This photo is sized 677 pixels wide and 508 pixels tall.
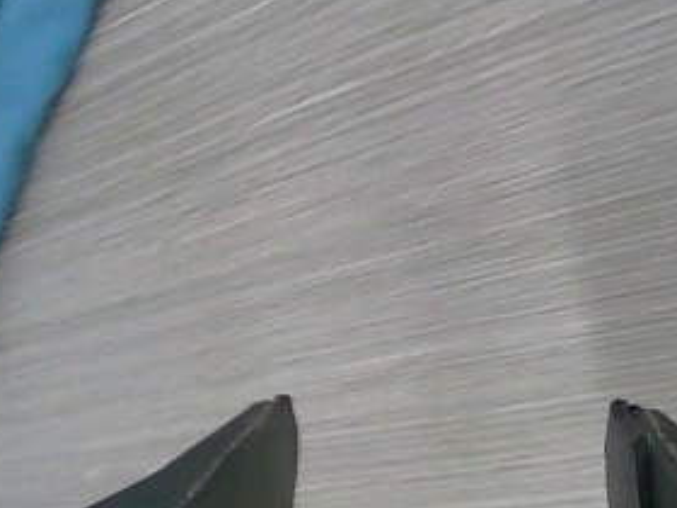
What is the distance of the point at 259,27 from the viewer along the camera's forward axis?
313 mm

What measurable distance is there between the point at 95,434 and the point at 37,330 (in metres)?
0.047

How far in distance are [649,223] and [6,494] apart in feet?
0.942

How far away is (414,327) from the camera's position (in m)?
0.281

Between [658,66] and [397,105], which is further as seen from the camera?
[397,105]

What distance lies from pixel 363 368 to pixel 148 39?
0.457 feet

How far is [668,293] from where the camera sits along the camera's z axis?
0.771 feet

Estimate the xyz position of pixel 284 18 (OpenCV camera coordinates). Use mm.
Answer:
(-16, -73, 307)

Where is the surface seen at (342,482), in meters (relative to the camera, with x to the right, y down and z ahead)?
(0.001, 0.072, 0.299)

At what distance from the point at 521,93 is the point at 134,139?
0.492ft

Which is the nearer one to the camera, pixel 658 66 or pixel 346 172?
pixel 658 66

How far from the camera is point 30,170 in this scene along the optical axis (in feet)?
1.245

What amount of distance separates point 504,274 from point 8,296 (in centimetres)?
21.5

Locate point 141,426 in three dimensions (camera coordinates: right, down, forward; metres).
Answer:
(-0.070, 0.063, 0.351)

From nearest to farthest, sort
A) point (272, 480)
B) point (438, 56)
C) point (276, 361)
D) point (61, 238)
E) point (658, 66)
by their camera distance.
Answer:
point (272, 480) → point (658, 66) → point (438, 56) → point (276, 361) → point (61, 238)

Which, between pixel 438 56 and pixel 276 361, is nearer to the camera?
pixel 438 56

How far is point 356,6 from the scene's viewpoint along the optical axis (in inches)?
11.42

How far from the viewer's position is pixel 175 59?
13.18 inches

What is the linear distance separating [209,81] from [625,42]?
14.4 centimetres

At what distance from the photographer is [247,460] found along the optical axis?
119mm

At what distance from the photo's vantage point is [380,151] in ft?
0.939

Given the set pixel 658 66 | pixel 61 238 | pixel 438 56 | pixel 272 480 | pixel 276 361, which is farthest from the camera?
pixel 61 238

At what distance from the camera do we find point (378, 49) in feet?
0.938
